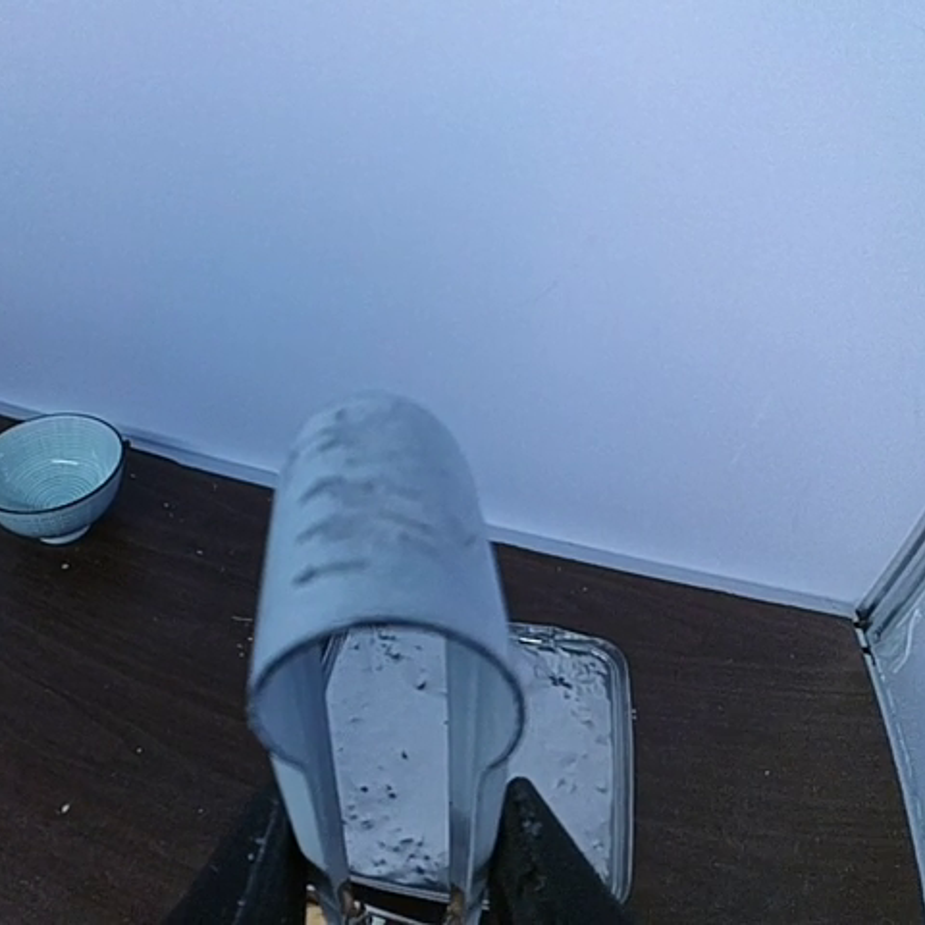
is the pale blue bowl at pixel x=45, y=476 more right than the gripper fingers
no
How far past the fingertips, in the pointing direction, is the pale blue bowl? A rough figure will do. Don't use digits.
thirty-three centimetres
